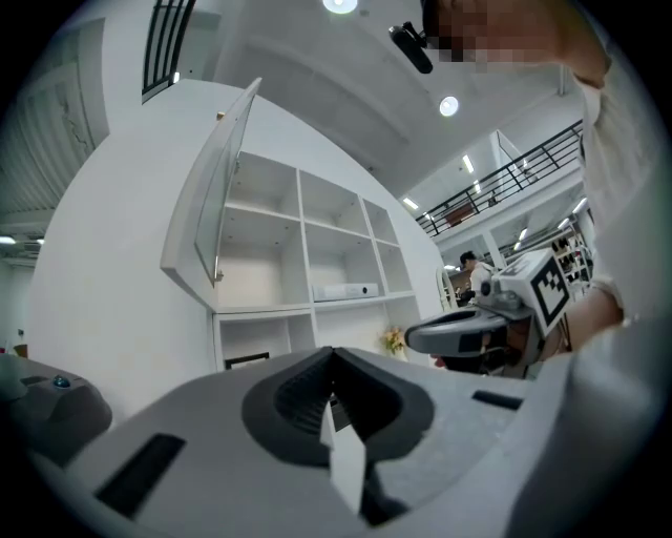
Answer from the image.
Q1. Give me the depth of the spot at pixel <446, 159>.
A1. The camera is 383.6 cm from the spot at pixel <446, 159>.

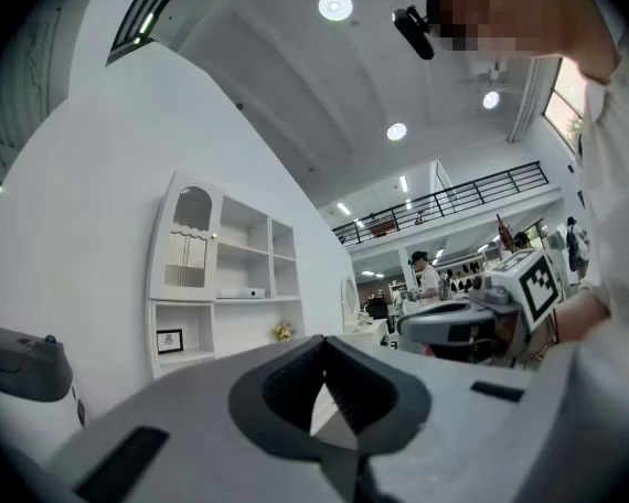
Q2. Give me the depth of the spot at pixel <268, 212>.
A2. The camera is 163.8 cm from the spot at pixel <268, 212>.

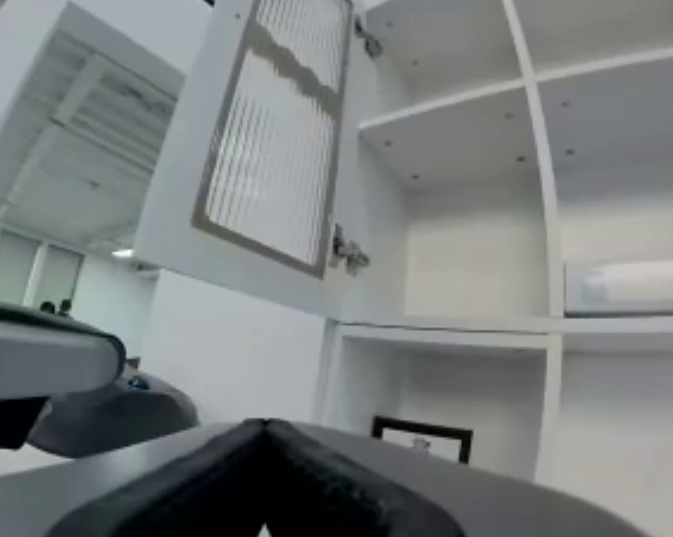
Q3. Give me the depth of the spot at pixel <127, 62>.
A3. The camera is 132.9 cm from the spot at pixel <127, 62>.

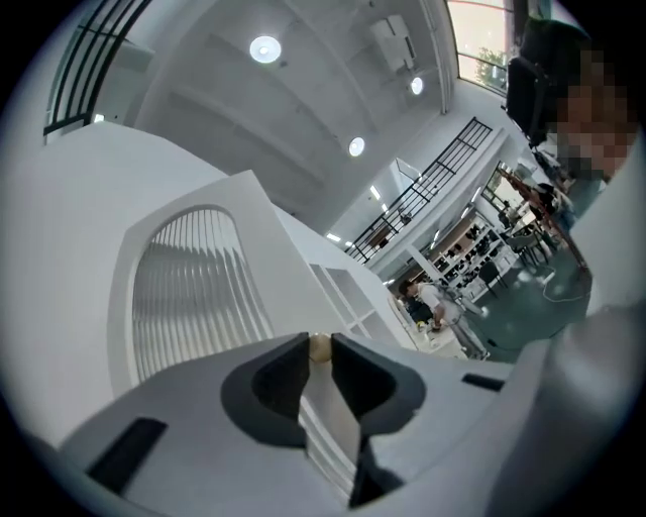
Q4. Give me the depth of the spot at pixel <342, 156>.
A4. The camera is 471.5 cm from the spot at pixel <342, 156>.

